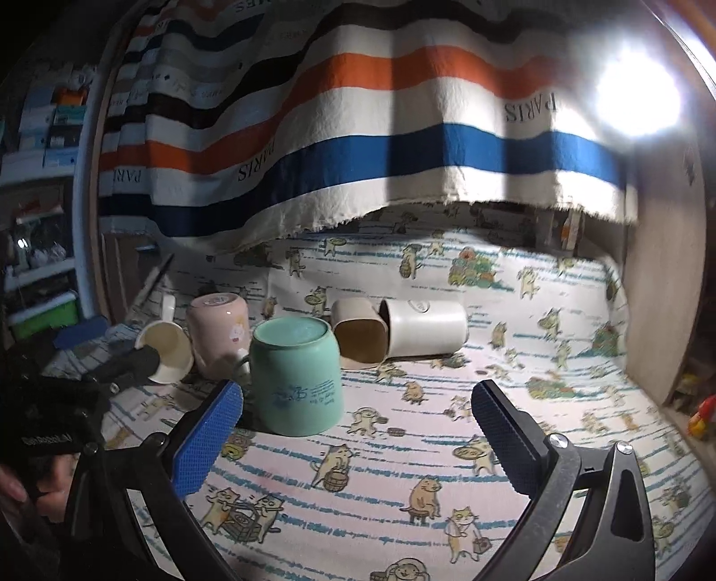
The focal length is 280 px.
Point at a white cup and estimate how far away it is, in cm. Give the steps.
Position in the image: (421, 327)
Edges: (422, 300), (425, 355)
Size in pixels = sqrt((425 - 422)**2 + (355 - 300)**2) = 55 px
Actual size ~ 7.2 cm
Depth = focal length * actual size / size in pixels = 280 * 7.2 / 55 = 36.7 cm
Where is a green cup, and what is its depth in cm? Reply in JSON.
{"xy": [294, 358], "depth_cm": 20.6}
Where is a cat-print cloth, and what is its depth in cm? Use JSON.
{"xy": [403, 491], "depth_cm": 16.4}
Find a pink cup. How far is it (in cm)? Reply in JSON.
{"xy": [217, 317], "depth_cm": 27.9}
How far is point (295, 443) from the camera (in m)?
0.212
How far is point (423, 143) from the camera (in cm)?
32.5
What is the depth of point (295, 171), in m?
0.321
